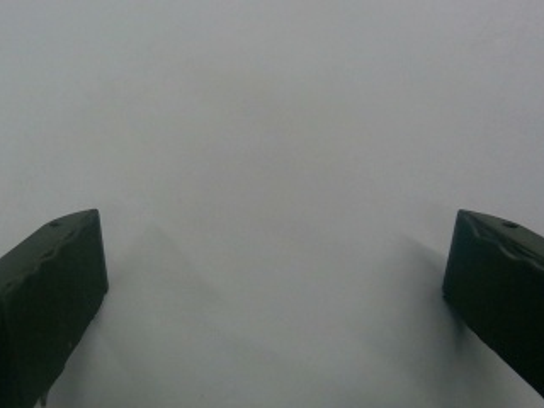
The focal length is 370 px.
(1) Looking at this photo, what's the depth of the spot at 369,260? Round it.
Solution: 10 cm
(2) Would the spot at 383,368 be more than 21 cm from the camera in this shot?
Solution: No
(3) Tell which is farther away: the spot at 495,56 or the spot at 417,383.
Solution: The spot at 495,56
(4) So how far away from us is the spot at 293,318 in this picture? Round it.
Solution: 9 cm
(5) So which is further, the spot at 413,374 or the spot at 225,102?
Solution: The spot at 225,102
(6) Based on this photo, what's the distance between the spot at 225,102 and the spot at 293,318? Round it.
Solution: 7 cm
